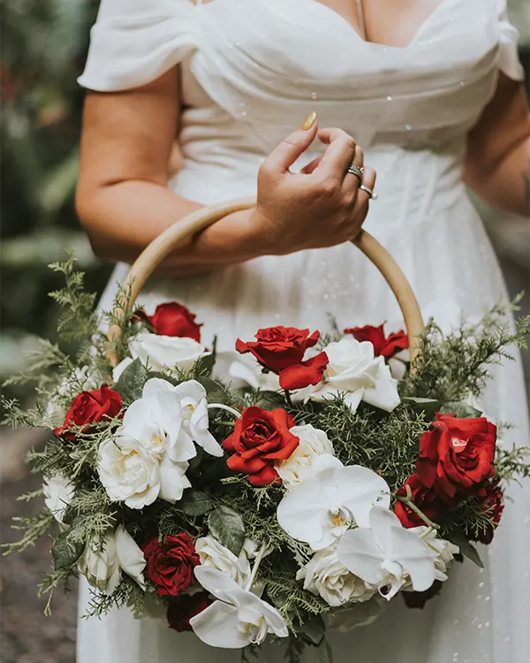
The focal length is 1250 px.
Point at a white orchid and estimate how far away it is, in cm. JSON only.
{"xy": [331, 501], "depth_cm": 107.5}
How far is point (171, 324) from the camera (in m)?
1.221
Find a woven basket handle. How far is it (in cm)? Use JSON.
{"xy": [239, 205], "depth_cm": 124.3}
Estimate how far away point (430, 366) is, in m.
1.181
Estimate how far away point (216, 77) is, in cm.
129.3
